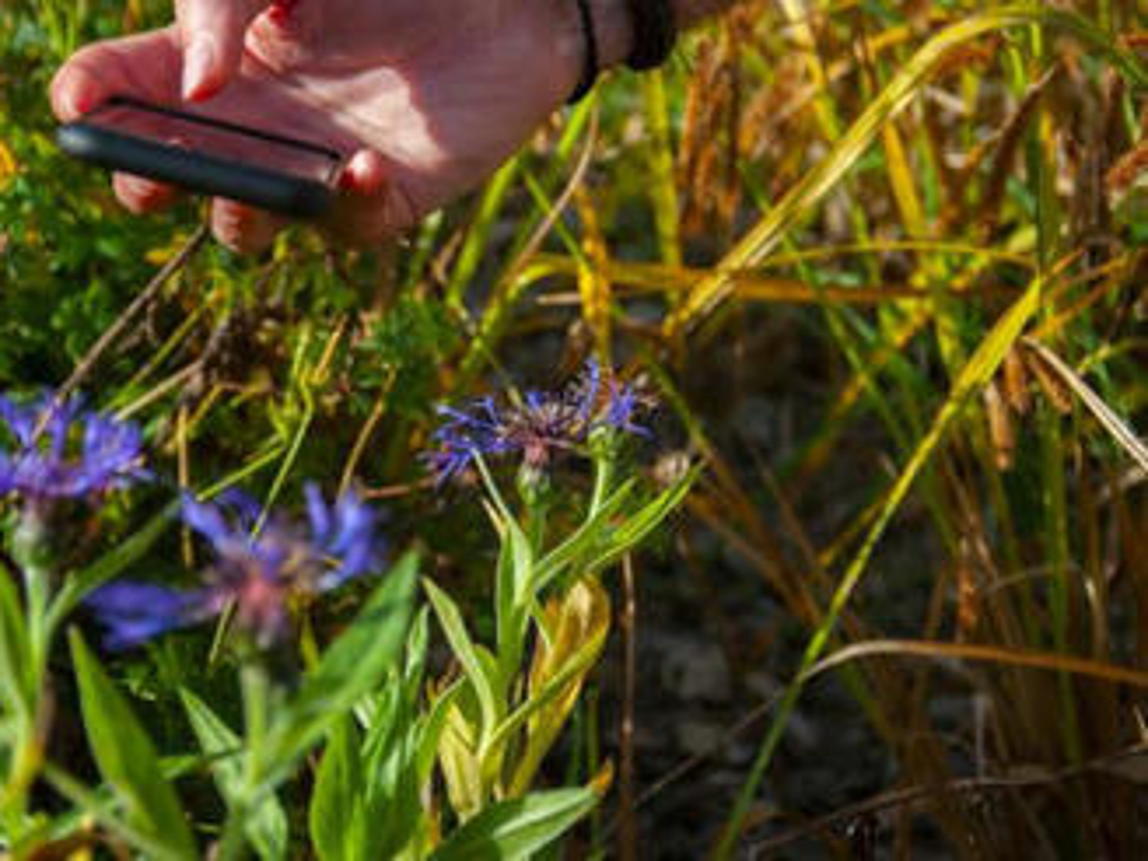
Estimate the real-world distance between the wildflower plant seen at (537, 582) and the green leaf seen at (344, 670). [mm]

approx. 202 millimetres

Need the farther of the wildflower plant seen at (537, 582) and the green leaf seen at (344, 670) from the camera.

the wildflower plant

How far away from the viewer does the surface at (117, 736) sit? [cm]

approx. 95.9 centimetres

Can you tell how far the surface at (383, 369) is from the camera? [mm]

approx. 1507 millimetres

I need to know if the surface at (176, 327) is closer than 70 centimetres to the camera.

no

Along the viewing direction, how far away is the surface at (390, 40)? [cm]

approx. 147.6 centimetres

